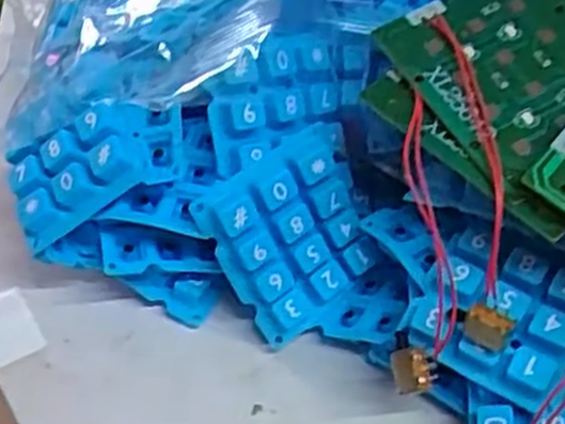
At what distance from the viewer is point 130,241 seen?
0.953ft

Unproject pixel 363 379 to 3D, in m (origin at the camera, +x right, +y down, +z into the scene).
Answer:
(0.027, 0.056, 0.284)

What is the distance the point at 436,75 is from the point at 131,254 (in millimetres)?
116

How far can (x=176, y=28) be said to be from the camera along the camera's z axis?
0.924ft

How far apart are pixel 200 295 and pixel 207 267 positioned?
14 mm

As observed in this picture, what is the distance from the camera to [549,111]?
0.811 feet

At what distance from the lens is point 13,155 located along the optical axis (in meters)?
0.283

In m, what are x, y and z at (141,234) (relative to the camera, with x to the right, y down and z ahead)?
(-0.047, 0.008, 0.288)

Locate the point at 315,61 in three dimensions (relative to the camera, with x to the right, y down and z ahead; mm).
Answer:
(11, -51, 292)

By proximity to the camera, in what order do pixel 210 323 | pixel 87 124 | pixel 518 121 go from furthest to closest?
1. pixel 210 323
2. pixel 87 124
3. pixel 518 121

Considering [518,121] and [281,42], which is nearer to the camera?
[518,121]

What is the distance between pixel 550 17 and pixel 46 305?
0.638 ft

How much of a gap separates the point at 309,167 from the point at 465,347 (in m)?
0.074

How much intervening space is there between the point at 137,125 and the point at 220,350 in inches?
3.22

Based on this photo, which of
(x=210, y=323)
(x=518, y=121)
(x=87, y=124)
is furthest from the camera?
(x=210, y=323)

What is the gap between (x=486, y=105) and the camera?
24.9 centimetres

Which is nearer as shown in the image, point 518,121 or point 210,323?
point 518,121

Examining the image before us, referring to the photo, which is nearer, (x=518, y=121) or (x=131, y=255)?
(x=518, y=121)

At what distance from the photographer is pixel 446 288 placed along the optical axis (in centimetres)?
24.9

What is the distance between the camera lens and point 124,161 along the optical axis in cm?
26.7

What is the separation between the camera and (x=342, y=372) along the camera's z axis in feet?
0.940

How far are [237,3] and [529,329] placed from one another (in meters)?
0.139

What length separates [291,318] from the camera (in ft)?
0.922
